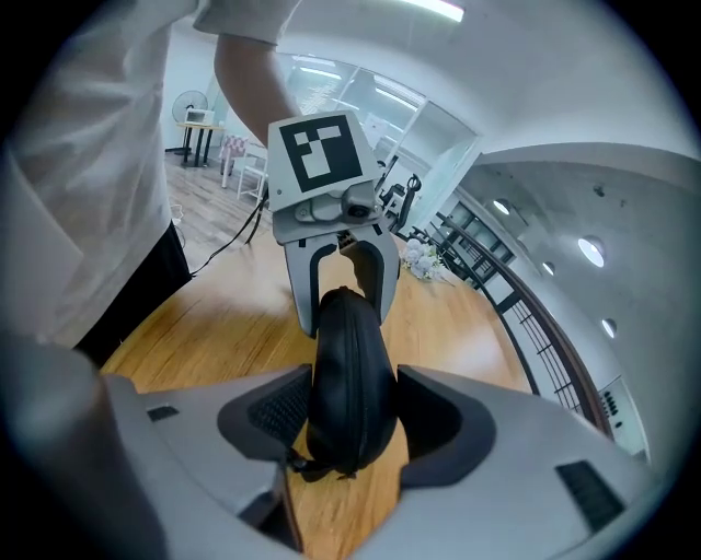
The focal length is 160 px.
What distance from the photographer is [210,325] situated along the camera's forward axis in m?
0.156

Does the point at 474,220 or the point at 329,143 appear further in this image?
the point at 474,220

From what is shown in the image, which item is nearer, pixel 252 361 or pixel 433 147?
pixel 252 361

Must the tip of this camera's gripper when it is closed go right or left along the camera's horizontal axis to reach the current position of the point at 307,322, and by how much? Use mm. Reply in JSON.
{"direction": "left", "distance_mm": 36}

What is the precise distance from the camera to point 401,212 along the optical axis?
5.597 feet

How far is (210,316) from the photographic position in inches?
6.38

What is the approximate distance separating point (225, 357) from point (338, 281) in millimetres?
222

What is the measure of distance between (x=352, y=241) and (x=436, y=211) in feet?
8.694

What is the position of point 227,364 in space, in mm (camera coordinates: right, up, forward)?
(-134, -86, 139)

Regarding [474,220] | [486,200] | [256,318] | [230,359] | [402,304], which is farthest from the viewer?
[474,220]

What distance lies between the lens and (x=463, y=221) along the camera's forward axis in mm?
4396

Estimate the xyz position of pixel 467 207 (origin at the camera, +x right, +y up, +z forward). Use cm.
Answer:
(335.5, 225.6, 407.2)

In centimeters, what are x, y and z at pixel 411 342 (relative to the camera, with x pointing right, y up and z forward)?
(10.6, -11.0, 28.6)

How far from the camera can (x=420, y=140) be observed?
2.708 m

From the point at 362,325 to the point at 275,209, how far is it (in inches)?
4.28

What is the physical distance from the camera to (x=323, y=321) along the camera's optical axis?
0.137 meters

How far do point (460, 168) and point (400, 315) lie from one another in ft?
8.707

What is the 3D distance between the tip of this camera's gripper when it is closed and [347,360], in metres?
0.003

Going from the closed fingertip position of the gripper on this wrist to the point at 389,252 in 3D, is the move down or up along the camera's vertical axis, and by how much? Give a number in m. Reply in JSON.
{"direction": "up", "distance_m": 0.085}

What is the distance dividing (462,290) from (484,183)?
14.676 feet

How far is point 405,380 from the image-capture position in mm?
91

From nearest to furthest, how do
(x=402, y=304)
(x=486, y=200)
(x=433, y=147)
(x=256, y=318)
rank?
(x=256, y=318) → (x=402, y=304) → (x=433, y=147) → (x=486, y=200)

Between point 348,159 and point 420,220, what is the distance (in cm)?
265.1

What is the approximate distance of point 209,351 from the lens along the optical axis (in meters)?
0.138

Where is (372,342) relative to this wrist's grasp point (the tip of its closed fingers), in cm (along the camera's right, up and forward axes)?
(2.1, 0.9, 1.2)

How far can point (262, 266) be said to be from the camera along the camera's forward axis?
0.254m
